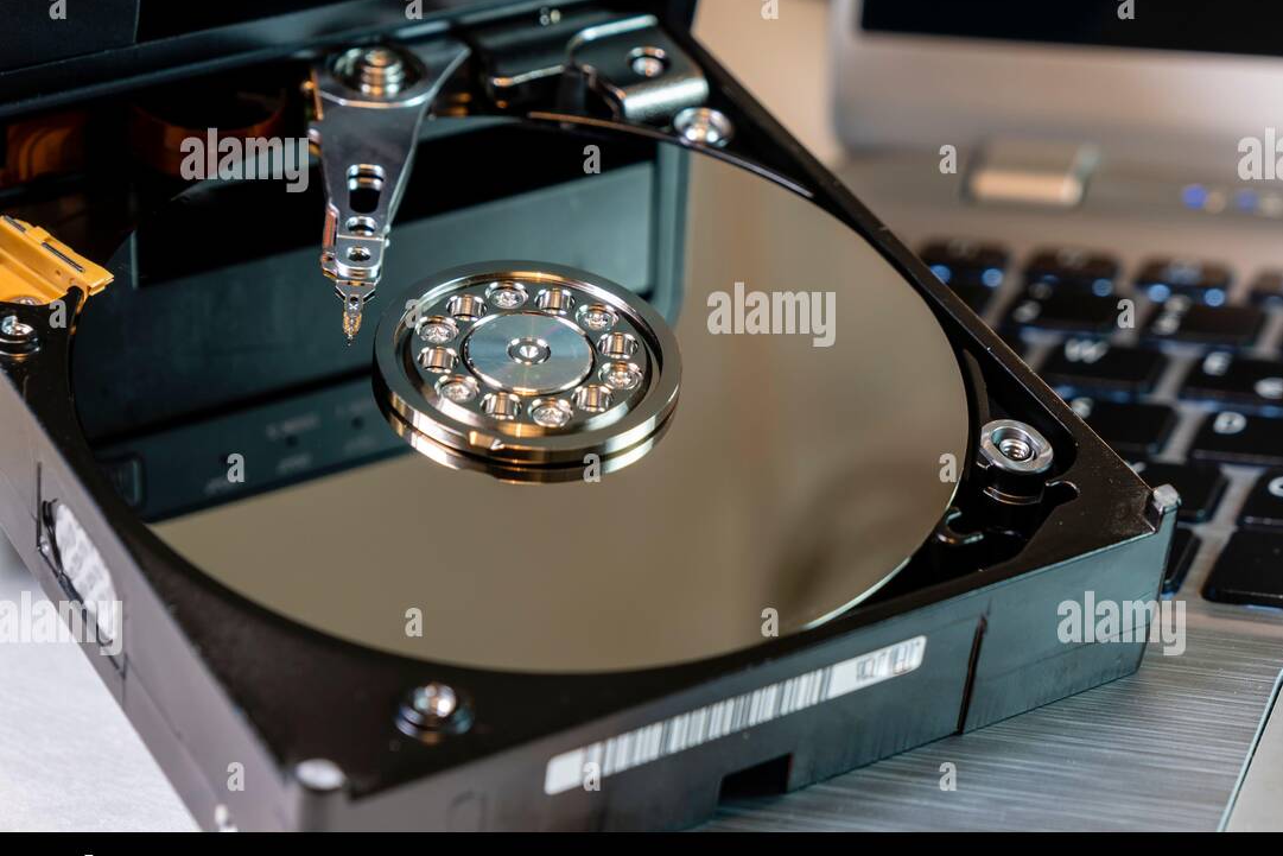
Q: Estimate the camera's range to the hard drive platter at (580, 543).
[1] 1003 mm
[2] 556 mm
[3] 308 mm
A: 3
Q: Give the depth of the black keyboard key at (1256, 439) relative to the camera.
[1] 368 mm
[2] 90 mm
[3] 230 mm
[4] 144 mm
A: 1
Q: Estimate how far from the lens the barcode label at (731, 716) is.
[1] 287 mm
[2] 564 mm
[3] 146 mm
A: 1
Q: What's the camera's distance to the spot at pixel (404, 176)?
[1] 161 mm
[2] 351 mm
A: 2
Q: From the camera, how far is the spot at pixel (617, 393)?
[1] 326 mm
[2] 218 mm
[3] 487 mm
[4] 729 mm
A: 1
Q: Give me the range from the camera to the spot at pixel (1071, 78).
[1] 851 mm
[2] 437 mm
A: 2
